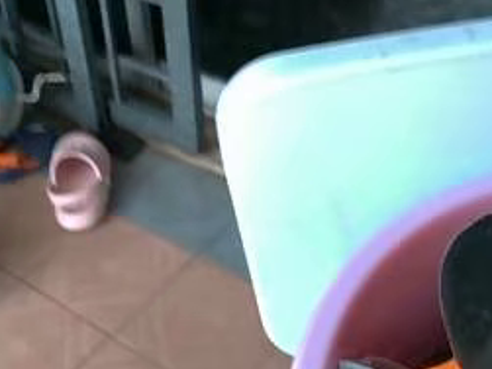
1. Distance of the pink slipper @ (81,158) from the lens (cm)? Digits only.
124.7
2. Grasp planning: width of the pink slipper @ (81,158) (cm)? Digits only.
9.4
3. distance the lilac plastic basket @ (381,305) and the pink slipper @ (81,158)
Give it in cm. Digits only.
93.2
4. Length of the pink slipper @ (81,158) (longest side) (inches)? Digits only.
6.3
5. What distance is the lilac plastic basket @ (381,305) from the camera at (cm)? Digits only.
34.8
